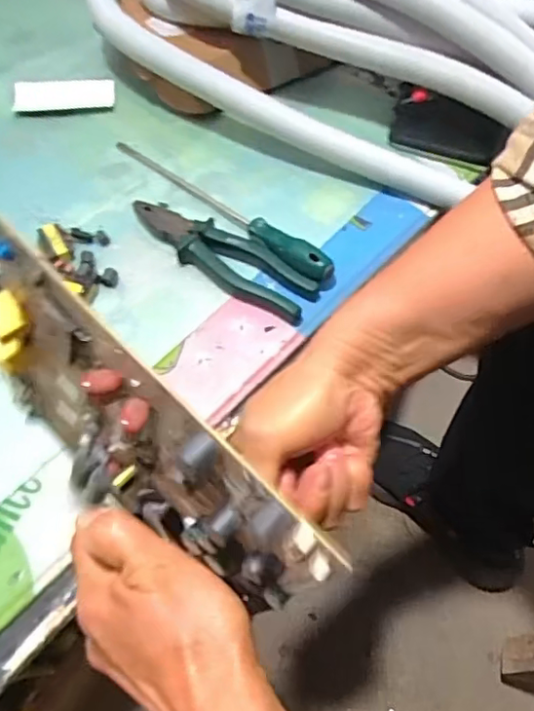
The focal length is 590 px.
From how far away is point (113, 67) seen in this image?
2.330 ft

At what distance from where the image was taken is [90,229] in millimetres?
588

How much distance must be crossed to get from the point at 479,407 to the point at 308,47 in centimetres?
41.5

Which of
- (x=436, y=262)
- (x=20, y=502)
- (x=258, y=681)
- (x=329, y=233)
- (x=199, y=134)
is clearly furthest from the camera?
(x=199, y=134)

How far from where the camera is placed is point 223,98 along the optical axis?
2.019 ft

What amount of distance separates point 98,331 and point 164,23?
1.952ft

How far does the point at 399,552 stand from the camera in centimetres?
70.2

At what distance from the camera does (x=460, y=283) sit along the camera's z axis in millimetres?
312

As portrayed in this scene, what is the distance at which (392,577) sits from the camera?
2.262 feet

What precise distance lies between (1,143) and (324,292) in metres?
0.377

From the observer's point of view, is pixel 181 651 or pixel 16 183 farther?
pixel 16 183

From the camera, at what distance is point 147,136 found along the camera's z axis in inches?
26.13

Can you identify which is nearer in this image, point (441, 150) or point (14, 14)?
point (441, 150)

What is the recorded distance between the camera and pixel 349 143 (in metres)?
0.608

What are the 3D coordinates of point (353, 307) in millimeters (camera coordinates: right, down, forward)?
(49, -26, 329)

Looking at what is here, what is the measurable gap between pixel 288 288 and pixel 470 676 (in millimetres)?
474

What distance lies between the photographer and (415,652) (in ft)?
2.103

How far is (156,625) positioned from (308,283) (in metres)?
0.355

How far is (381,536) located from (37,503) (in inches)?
17.02

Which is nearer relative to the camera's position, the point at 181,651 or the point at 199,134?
the point at 181,651

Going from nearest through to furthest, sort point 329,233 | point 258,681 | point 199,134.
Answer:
point 258,681 → point 329,233 → point 199,134

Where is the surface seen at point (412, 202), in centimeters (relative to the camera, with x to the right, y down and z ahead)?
(15.3, -15.9, 61.9)

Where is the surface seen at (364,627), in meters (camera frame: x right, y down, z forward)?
(0.114, 0.317, 0.665)
